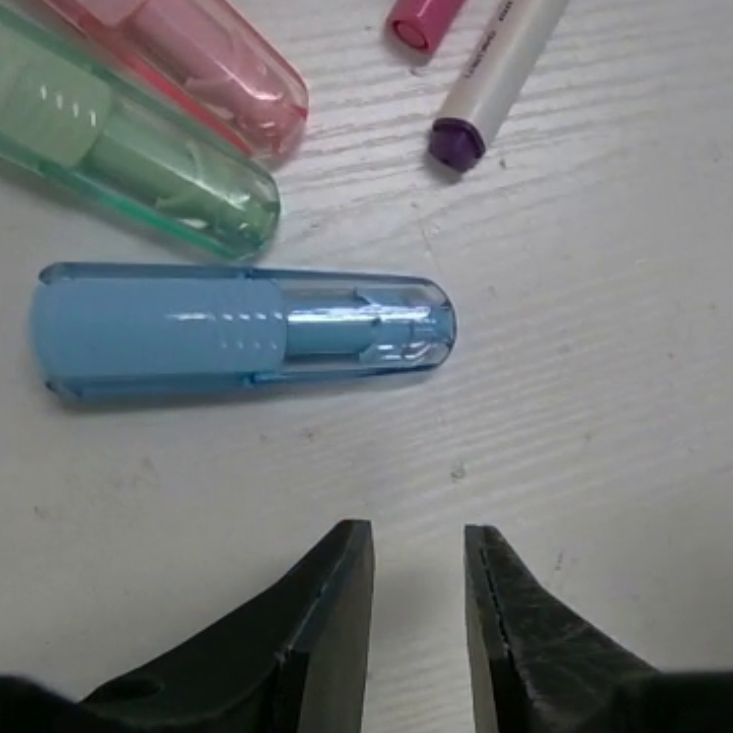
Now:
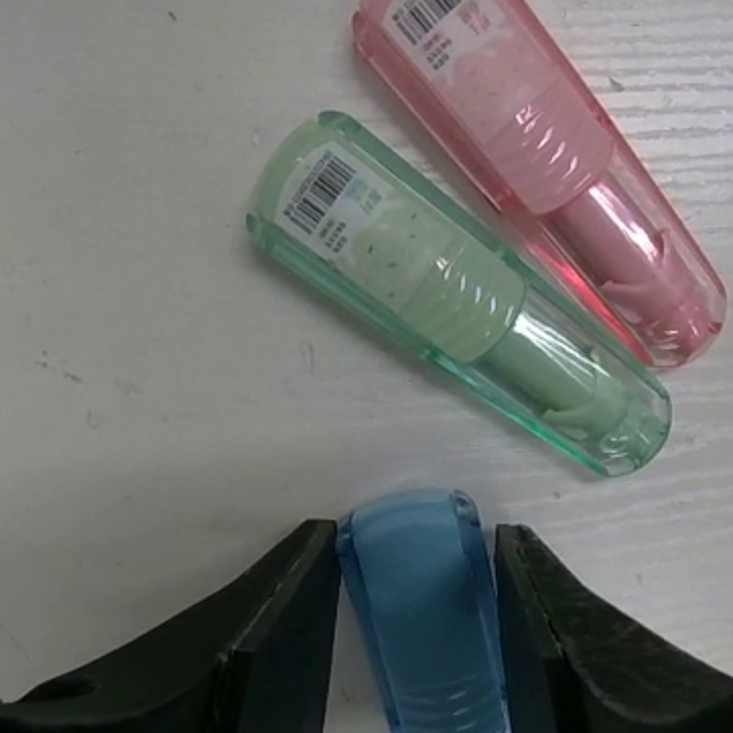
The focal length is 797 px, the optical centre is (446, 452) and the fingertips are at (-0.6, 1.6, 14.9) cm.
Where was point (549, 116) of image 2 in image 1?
out of view
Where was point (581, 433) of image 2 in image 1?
[199, 222]
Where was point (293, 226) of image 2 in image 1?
out of view
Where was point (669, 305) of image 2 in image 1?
[249, 95]
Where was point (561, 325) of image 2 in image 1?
[156, 126]
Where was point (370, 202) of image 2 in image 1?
out of view
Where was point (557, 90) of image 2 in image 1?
out of view
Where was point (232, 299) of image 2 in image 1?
out of view
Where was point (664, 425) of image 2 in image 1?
[272, 203]
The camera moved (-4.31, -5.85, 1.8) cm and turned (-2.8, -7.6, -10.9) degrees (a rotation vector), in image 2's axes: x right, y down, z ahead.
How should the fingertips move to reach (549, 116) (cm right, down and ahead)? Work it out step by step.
In image 1: out of view, so can't triangulate
Estimated depth ~ 13.3 cm
Right of the camera = (x - centre x) * depth / focal length = (549 - 446) * 13.3 / 797 = 1.7 cm
Down from the camera = (y - centre y) * depth / focal length = (116 - 452) * 13.3 / 797 = -5.6 cm
From the fingertips = (right, down, depth) - fingertips = (1.7, -5.6, 13.3) - (-0.6, 1.6, 14.9) = (2.3, -7.2, -1.6) cm
Between the fingers? no
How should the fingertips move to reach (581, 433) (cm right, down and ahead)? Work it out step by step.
In image 1: (199, 222)
Lens distortion: small
Corrected for the turn = (199, 222) rotated by (2.8, 7.6, 10.9) degrees = (358, 154)
Disparity in y = 154 - 433 = -279 px
Pixels from centre = 154 - 452 = -298 px
Depth = (focal length * move down - pixels from centre * move ahead) / disparity = (797 * (-5.85) - (-298) * 1.8) / (-279) = (-4662.45 - (-536.4)) / (-279) = -4126.05 / (-279) = 14.8 cm
Right of the camera = (x - centre x) * depth / focal length = (581 - 446) * 14.8 / 797 = 2.5 cm
Down from the camera = (y - centre y) * depth / focal length = (433 - 452) * 14.8 / 797 = -0.4 cm
From the fingertips = (right, down, depth) - fingertips = (2.5, -0.4, 14.8) - (-0.6, 1.6, 14.9) = (3.1, -2.0, -0.1) cm
Between the fingers? maybe
